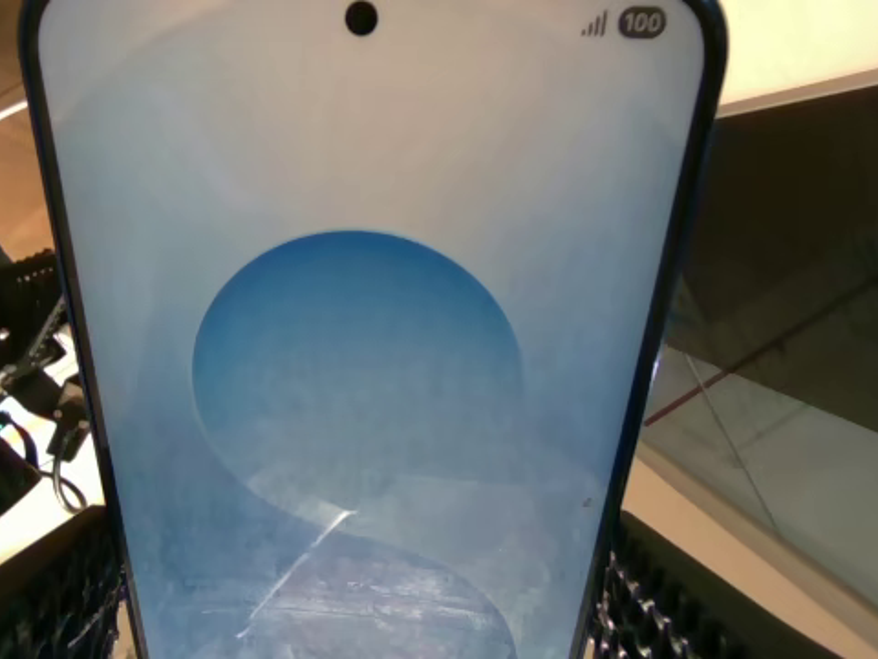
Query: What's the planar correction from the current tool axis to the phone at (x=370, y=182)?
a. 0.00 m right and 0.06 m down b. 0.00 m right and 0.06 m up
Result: b
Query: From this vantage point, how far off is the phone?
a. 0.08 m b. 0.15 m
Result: a
